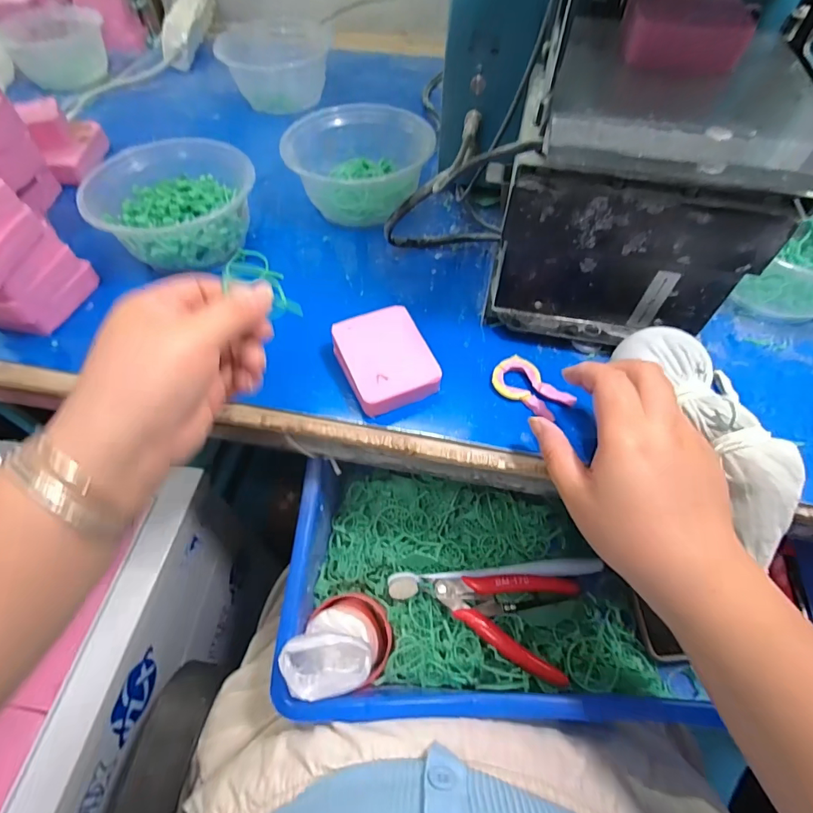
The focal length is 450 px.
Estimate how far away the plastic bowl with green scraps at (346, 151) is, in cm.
42.7
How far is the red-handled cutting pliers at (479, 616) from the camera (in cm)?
36.1
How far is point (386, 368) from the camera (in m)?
0.307
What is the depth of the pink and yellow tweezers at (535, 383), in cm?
31.7
